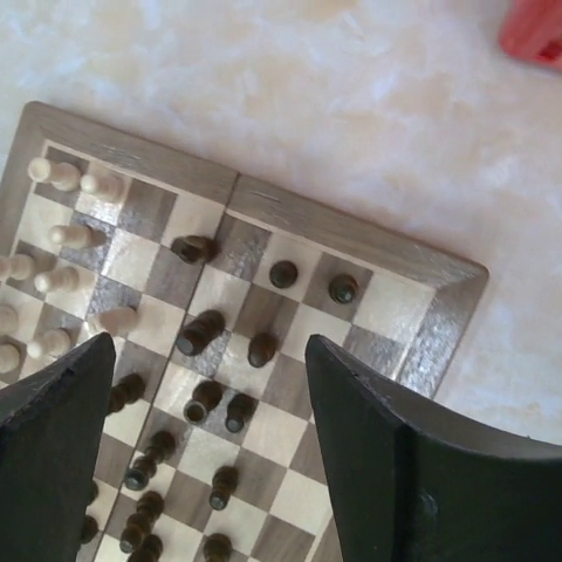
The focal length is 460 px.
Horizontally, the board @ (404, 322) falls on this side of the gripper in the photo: right
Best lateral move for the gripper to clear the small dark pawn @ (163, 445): right.
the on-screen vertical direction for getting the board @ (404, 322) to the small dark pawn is down
